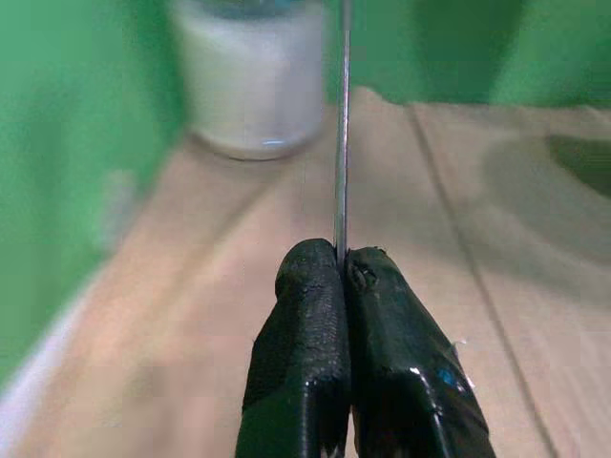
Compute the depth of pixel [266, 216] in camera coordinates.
243 mm.
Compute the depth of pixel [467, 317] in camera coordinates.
205 mm.
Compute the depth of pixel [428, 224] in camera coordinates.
248 mm.
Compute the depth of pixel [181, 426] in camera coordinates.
159 mm.
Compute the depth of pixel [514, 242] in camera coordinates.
241 mm.
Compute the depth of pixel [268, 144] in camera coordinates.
286 mm.
